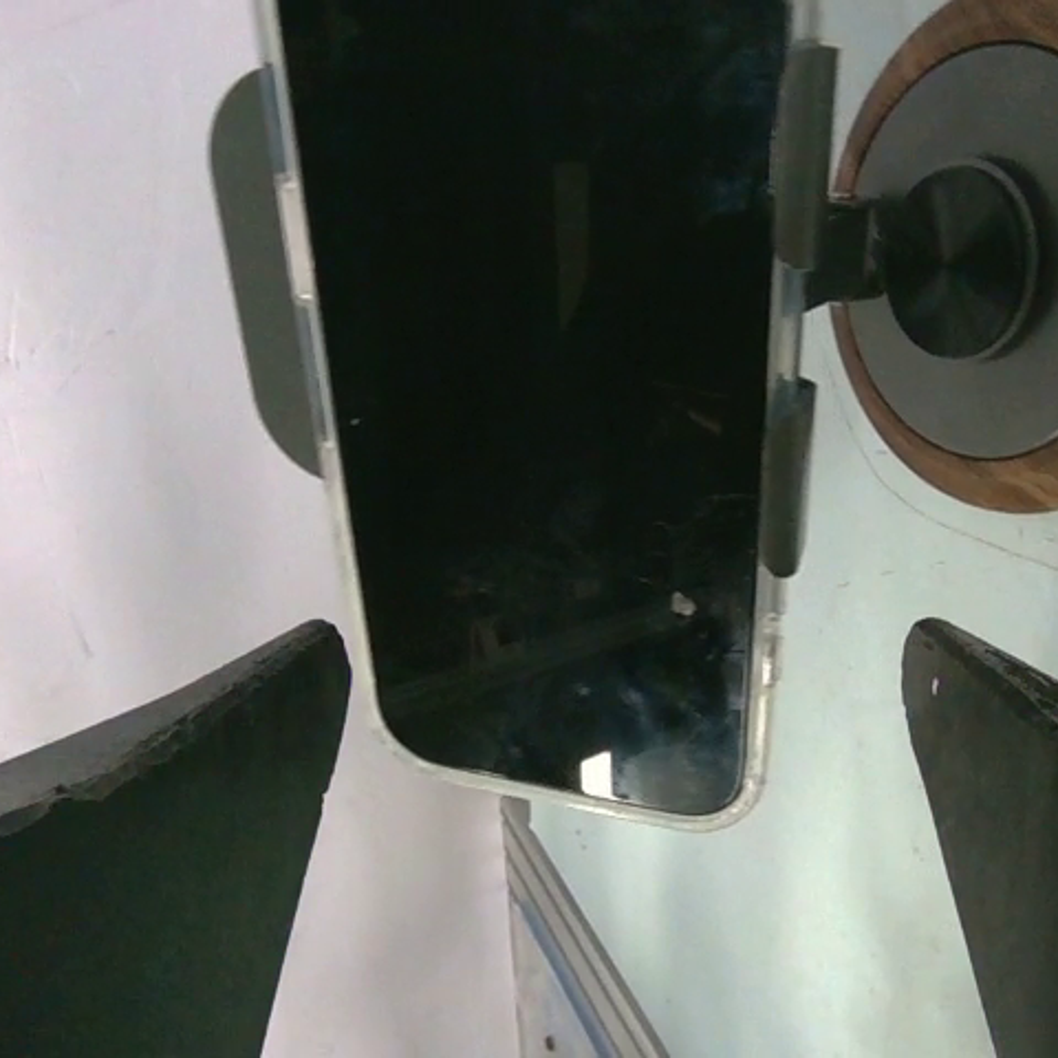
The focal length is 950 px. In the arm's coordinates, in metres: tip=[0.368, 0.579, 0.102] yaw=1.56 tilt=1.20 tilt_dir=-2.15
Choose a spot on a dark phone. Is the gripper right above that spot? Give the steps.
Dark phone: at (536, 133)
Going straight down, the gripper lands at: (620, 644)
Gap right in the image: about -0.005 m
Gap up in the image: about 0.074 m
Image right, in the arm's axes = (cos(yaw), sin(yaw)) = (cos(1.56), sin(1.56)) = (0.011, 1.000)
Image up, in the arm's axes = (-sin(yaw), cos(yaw)) = (-1.000, 0.011)
Move = gap right * image right + gap up * image up = -0.005 * (0.011, 1.000) + 0.074 * (-1.000, 0.011) = (-0.074, -0.004) m
Goal = tip + move = (0.368, 0.579) + (-0.074, -0.004) = (0.294, 0.575) m
Length of the move = sqrt((-0.074)^2 + (-0.004)^2) = 0.074 m
Lined up (within 0.02 m)? 0.074 >= 0.02, so no
